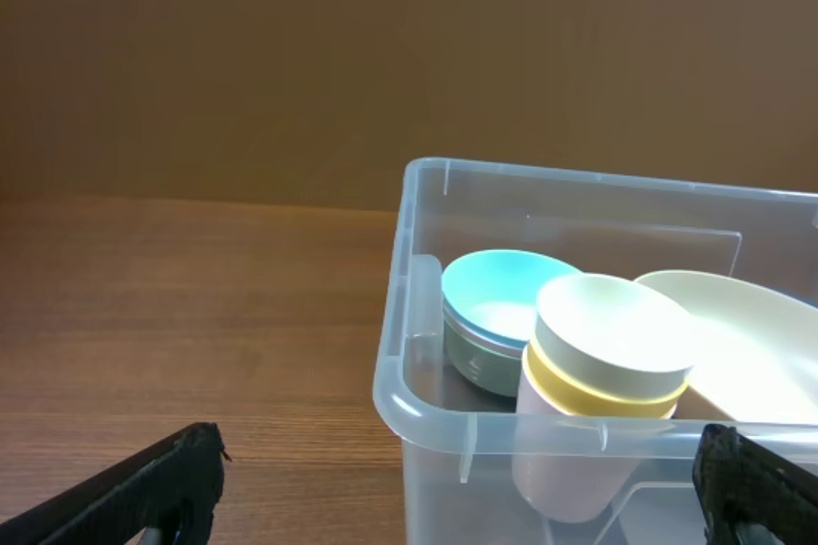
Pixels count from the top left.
The gap between the jaw tips and the blue bowl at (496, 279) is about 30.4 centimetres.
